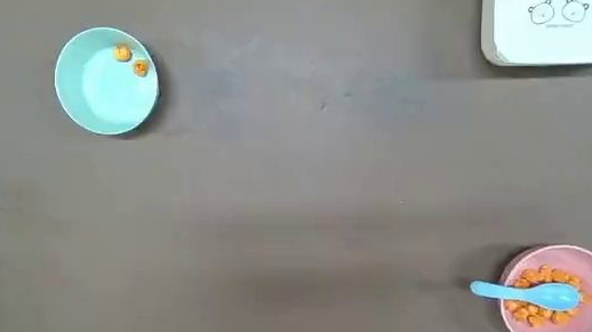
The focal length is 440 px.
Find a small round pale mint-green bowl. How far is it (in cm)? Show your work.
Location: (100, 88)
Edges: (107, 27), (107, 135)
Span in the image = 135 - 27 = 108 px
True span: about 12.2 cm
Distance from the camera = focal length * true span / span in the image = 440 * 12.2 / 108 = 49.7 cm
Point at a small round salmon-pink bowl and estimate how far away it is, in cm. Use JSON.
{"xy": [590, 310], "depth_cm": 55.1}
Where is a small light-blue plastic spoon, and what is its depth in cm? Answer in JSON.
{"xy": [520, 293], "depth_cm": 53.0}
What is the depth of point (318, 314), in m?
0.601
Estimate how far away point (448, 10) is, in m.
0.524
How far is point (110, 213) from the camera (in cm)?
58.0
